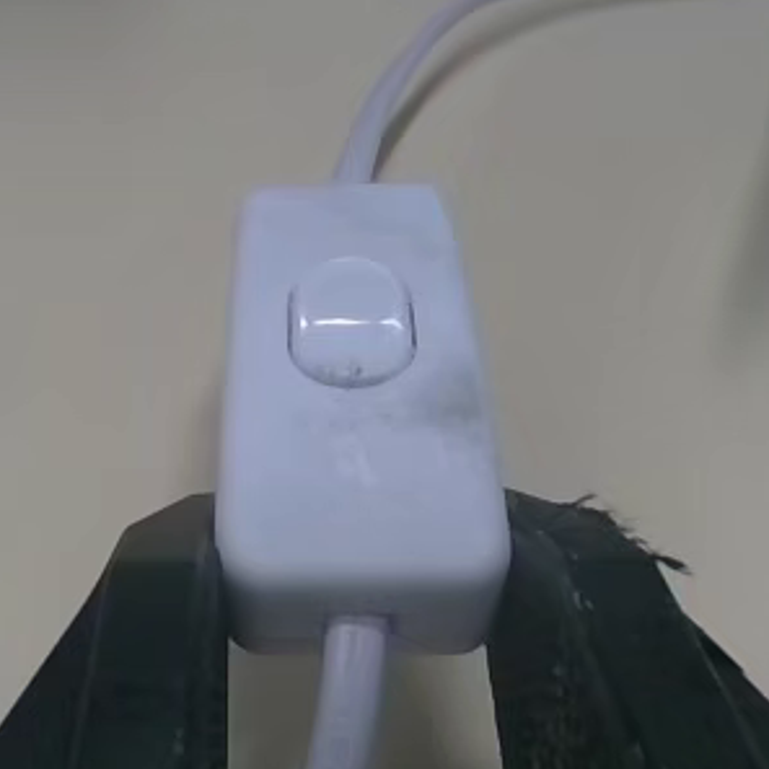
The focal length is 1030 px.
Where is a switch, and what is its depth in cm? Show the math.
Location: (356, 379)
Edge pixels: (288, 322), (412, 322)
Size in pixels = 412 - 288 = 124 px
True size ~ 1.2 cm
Distance = focal length * true size / size in pixels = 1030 * 1.2 / 124 = 10.0 cm
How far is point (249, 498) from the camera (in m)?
0.084
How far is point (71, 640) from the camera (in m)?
0.072
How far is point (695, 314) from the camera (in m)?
0.157
